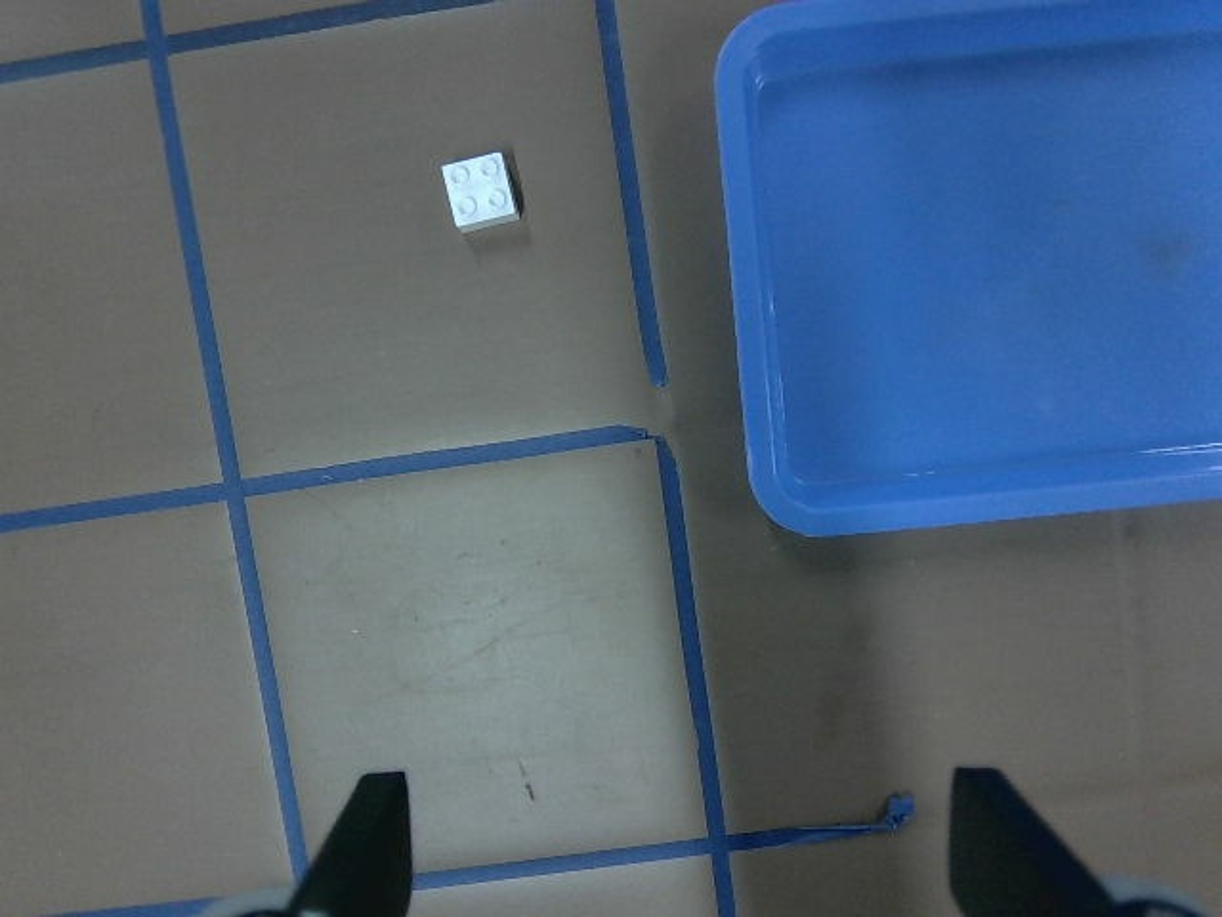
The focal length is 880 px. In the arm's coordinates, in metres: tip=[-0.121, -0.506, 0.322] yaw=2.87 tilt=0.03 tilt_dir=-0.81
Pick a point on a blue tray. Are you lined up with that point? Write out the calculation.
Blue tray: pixel (974, 199)
Going straight down, the gripper lands at: (655, 512)
Offset right in the image ~ 0.171 m
Offset up in the image ~ 0.168 m
Image right, in the arm's axes = (cos(yaw), sin(yaw)) = (cos(2.87), sin(2.87)) = (-0.963, 0.268)
Image up, in the arm's axes = (-sin(yaw), cos(yaw)) = (-0.268, -0.963)
Move = offset right * image right + offset up * image up = 0.171 * (-0.963, 0.268) + 0.168 * (-0.268, -0.963) = (-0.210, -0.116) m
New position = tip + move = (-0.121, -0.506) + (-0.210, -0.116) = (-0.331, -0.622) m
Length of the move = sqrt((-0.210)**2 + (-0.116)**2) = 0.240 m
Lined up (within 0.02 m)? 0.240 >= 0.02, so no
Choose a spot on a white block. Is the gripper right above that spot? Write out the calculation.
White block: pixel (482, 199)
Going straight down, the gripper lands at: (655, 512)
Offset right in the image ~ -0.091 m
Offset up in the image ~ 0.170 m
Image right, in the arm's axes = (cos(yaw), sin(yaw)) = (cos(2.87), sin(2.87)) = (-0.963, 0.268)
Image up, in the arm's axes = (-sin(yaw), cos(yaw)) = (-0.268, -0.963)
Move = offset right * image right + offset up * image up = -0.091 * (-0.963, 0.268) + 0.170 * (-0.268, -0.963) = (0.042, -0.188) m
New position = tip + move = (-0.121, -0.506) + (0.042, -0.188) = (-0.079, -0.694) m
Length of the move = sqrt(0.042**2 + (-0.188)**2) = 0.193 m
Lined up (within 0.02 m)? 0.193 >= 0.02, so no
